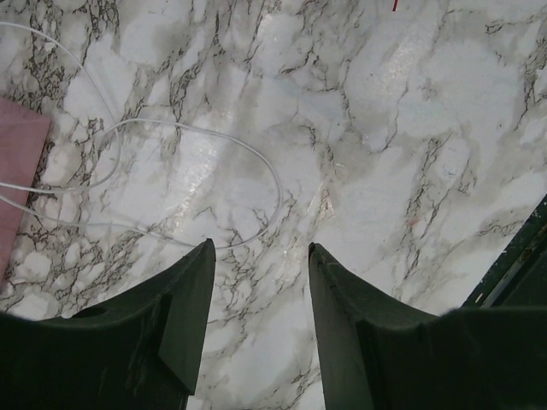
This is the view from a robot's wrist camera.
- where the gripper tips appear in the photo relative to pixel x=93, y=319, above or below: above
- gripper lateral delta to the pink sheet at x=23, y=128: 176 mm to the left
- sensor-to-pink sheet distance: 239 mm
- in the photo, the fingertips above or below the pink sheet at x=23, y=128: below
